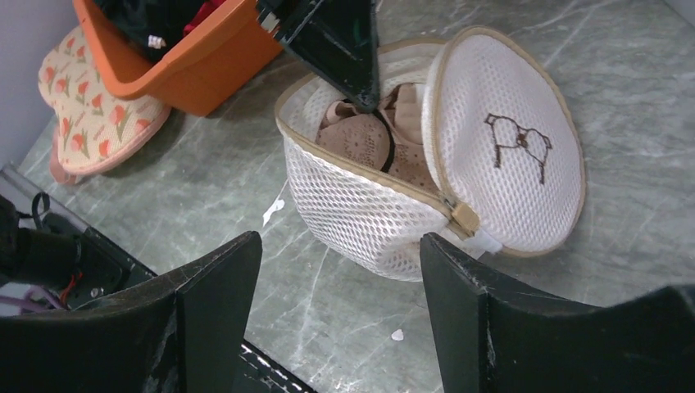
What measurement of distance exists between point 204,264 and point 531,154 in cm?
21.3

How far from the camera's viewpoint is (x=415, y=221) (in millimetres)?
189

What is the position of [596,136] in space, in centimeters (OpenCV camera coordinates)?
(19.6, -4.7, 28.5)

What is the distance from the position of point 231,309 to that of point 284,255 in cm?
23.8

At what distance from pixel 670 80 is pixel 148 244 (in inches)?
21.07

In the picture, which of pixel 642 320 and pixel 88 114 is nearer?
pixel 642 320

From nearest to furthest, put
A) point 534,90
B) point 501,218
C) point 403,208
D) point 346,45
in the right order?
point 403,208, point 501,218, point 346,45, point 534,90

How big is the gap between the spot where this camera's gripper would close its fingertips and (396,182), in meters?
0.056

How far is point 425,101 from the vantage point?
0.208 metres

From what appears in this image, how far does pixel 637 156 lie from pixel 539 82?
0.312 feet

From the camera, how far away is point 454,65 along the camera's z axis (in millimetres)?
223

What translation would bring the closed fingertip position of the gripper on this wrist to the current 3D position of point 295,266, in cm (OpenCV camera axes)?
(-5.0, 5.0, 19.1)

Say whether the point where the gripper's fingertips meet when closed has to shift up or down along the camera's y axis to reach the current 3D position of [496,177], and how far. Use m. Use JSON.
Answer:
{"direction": "up", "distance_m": 0.030}

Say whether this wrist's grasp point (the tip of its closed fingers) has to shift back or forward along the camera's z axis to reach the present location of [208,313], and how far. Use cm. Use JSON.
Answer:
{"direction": "back", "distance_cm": 5.3}

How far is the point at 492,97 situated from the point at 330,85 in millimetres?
114

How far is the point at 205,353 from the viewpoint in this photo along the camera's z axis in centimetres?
9.4

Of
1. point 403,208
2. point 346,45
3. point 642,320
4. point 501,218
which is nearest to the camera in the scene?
point 642,320

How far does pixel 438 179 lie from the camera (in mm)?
196

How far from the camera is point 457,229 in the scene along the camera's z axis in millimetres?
192

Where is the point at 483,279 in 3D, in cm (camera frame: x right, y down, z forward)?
(3.3, 2.2, 9.0)

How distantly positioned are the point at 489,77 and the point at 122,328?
241 millimetres

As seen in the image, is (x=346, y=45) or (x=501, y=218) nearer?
(x=501, y=218)

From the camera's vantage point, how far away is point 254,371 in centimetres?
31.8

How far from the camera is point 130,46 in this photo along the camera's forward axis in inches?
18.02

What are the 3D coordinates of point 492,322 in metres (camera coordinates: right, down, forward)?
(0.029, 0.026, 0.073)

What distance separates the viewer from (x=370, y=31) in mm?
231

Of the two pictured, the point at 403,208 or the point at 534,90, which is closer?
the point at 403,208
